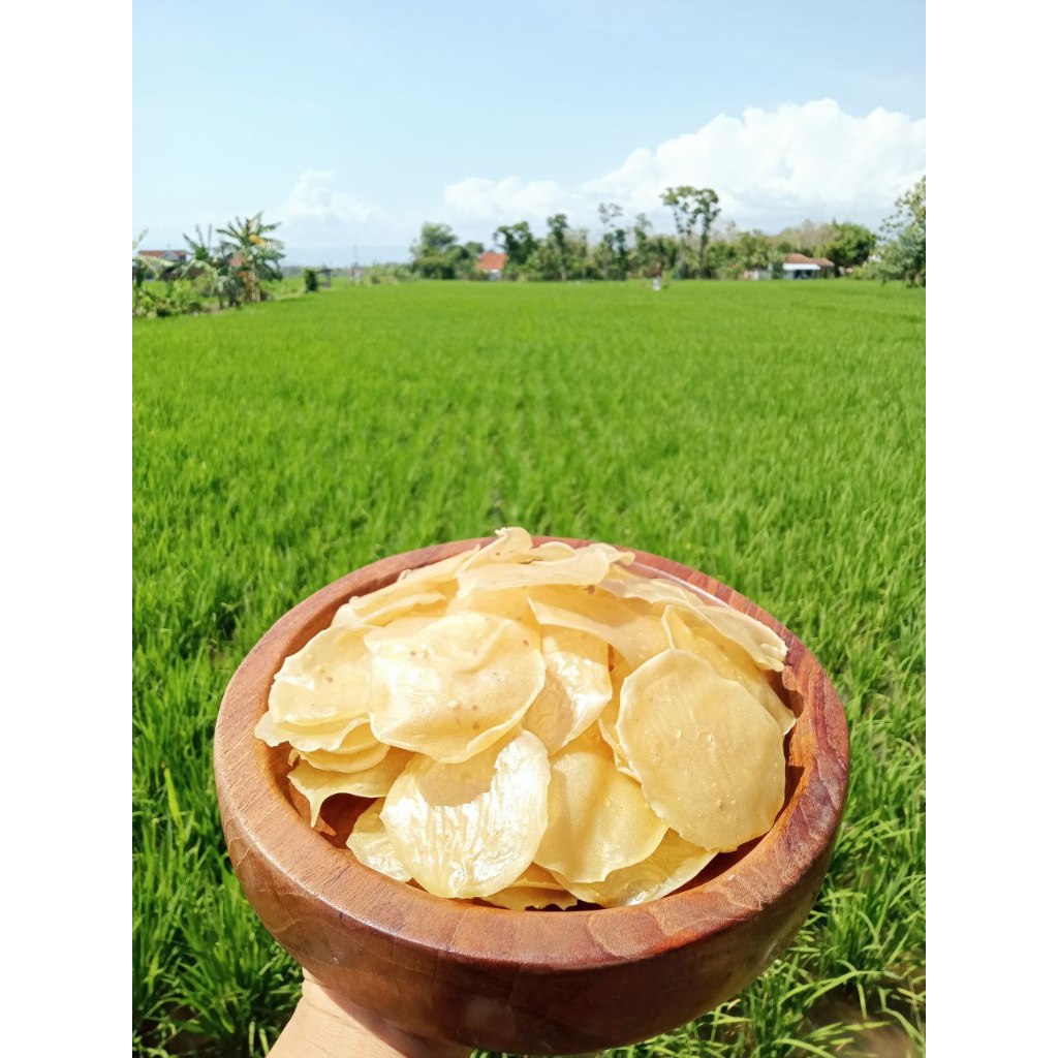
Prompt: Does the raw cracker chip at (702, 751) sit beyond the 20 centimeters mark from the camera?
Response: yes

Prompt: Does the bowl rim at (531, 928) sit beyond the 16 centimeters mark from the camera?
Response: yes

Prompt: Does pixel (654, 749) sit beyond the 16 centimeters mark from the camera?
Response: yes

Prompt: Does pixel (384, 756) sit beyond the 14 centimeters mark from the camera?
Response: yes

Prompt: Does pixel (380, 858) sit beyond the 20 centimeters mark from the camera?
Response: yes

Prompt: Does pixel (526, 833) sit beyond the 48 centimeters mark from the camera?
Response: no

